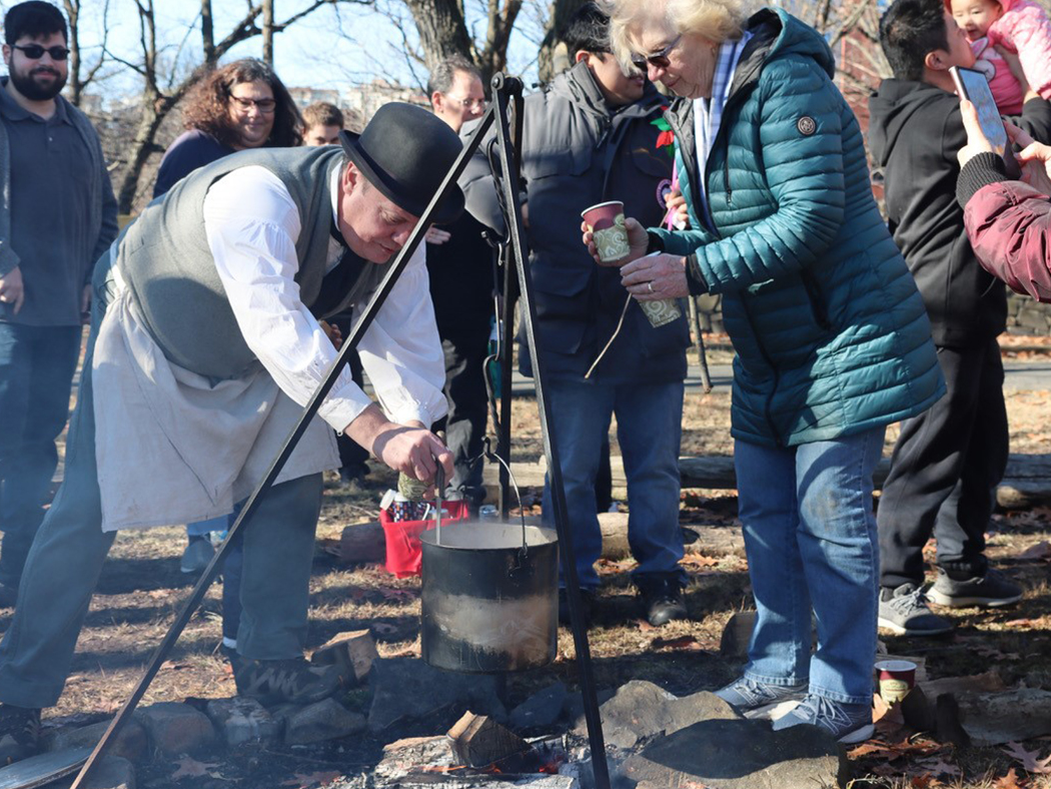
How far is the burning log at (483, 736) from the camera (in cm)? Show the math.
Opposite edges: (451, 741), (526, 742)
True span ≈ 19.6 cm
Apparent span = √((526 - 451)² + (742 - 741)²) = 75 px
Focal length ≈ 1130 px
Distance = focal length × true span / apparent span = 1130 × 19.6 / 75 = 295.3 cm
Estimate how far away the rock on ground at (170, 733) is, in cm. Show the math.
Opposite edges: (144, 730), (215, 730)
True span ≈ 19.7 cm
Apparent span = 215 - 144 = 71 px
Distance = focal length × true span / apparent span = 1130 × 19.7 / 71 = 313.5 cm
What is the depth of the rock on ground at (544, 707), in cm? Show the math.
Opposite edges: (511, 728), (575, 693)
True span ≈ 20.8 cm
Apparent span = √((575 - 511)² + (728 - 693)²) = 73 px
Distance = focal length × true span / apparent span = 1130 × 20.8 / 73 = 322.0 cm
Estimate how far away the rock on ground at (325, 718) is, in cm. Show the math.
Opposite edges: (283, 737), (365, 718)
True span ≈ 23.8 cm
Apparent span = √((365 - 283)² + (737 - 718)²) = 84 px
Distance = focal length × true span / apparent span = 1130 × 23.8 / 84 = 320.2 cm
